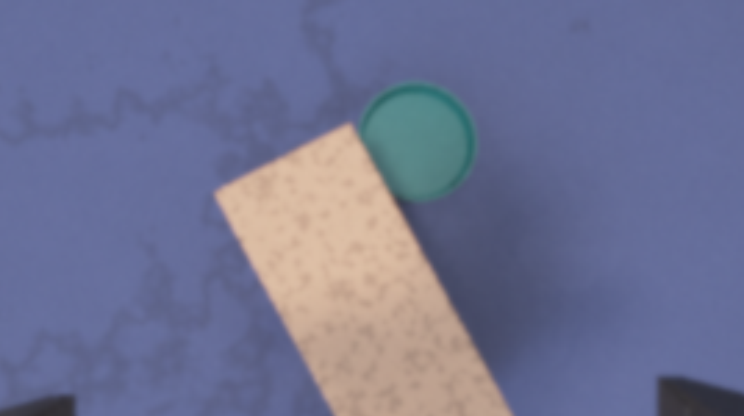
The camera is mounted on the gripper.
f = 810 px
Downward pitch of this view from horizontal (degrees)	81
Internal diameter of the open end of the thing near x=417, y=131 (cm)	5.4
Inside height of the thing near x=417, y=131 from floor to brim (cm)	0.9
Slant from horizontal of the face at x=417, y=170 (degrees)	0
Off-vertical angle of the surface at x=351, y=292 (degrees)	90
